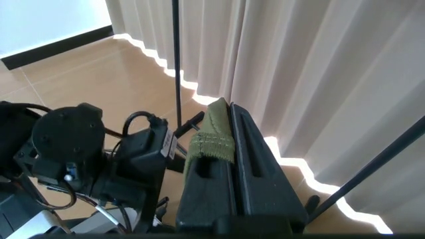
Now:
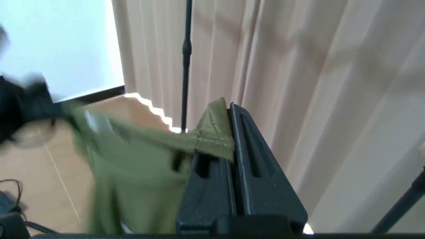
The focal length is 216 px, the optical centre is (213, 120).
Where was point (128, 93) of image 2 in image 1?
[117, 34]
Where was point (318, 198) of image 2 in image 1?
[317, 137]
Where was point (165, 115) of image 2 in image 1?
[159, 57]
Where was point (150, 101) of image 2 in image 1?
[142, 42]
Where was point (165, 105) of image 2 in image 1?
[159, 46]
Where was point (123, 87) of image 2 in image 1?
[111, 28]
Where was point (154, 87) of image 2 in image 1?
[144, 24]
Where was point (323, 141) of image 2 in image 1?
[328, 78]
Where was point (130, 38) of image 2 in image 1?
out of view
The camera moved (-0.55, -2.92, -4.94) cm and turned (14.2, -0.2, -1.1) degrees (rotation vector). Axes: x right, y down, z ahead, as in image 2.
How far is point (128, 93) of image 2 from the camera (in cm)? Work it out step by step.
In image 1: (117, 34)
Lens distortion: small
Corrected for the turn = (117, 34) rotated by (-14.2, 0.2, 1.1) degrees = (125, 90)
Disparity in x = 125 − 128 = -3 px, too small to triangulate
Estimated depth ≈ 178.7 cm
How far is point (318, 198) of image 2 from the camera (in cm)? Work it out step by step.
In image 1: (317, 137)
Lens distortion: small
Corrected for the turn = (317, 137) rotated by (-14.2, 0.2, 1.1) degrees = (323, 195)
Disparity in x = 323 − 318 = 5 px, too small to triangulate
Estimated depth ≈ 94.3 cm
